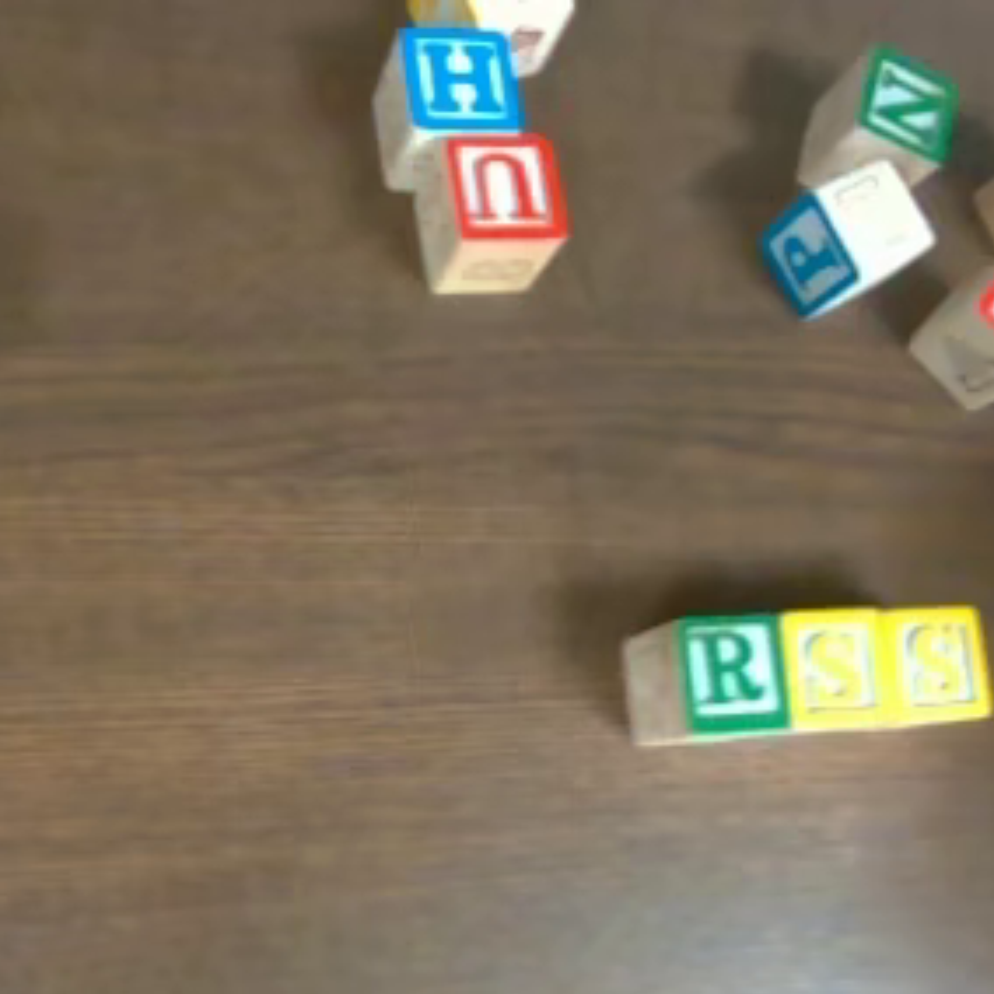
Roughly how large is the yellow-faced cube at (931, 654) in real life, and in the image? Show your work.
Actual size ≈ 3.0 cm
Endpoints: (928, 611), (938, 722)
Apparent size = √((938 - 928)² + (722 - 611)²) = 111 px
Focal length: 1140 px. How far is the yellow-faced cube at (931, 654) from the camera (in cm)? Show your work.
Depth = focal length × actual size / apparent size = 1140 × 3.0 / 111 = 30.8 cm
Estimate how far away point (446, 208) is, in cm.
29.8
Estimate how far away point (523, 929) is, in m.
0.295
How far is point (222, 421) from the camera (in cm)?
29.8
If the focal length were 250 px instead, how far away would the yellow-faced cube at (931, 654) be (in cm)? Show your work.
Depth = focal length × actual size / apparent size = 250 × 3.0 / 111 = 6.8 cm
